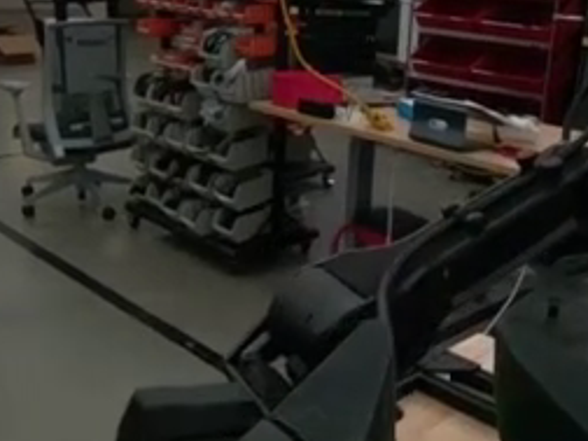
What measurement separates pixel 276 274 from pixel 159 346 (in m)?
0.782

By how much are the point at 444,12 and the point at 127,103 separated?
2638 millimetres

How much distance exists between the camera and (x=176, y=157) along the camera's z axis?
3.568m

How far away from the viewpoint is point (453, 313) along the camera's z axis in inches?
16.49

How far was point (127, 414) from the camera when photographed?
1.275 ft

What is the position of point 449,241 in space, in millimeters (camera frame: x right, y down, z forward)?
(89, 12, 426)

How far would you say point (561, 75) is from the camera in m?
4.901

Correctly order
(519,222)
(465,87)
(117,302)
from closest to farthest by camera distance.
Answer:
(519,222) < (117,302) < (465,87)

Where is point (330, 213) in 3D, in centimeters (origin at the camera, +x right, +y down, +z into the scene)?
(18.1, -3.3, 362.8)

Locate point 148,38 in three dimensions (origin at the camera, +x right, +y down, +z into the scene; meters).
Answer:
(-0.670, -0.850, 3.641)

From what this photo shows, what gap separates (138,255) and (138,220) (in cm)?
34.9

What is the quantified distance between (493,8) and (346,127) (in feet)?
9.732

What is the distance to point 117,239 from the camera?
377.5cm

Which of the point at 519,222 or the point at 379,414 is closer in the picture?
the point at 379,414

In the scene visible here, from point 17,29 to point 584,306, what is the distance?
4318mm

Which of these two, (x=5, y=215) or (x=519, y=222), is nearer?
(x=519, y=222)

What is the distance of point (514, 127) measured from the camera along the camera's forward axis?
2.561 metres

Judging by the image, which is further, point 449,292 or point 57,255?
point 57,255

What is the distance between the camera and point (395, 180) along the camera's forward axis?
3711 millimetres

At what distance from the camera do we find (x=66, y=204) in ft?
13.934

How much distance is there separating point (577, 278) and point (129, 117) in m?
2.229

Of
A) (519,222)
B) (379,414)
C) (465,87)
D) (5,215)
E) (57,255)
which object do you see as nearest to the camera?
(379,414)

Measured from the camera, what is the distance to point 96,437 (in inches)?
88.94
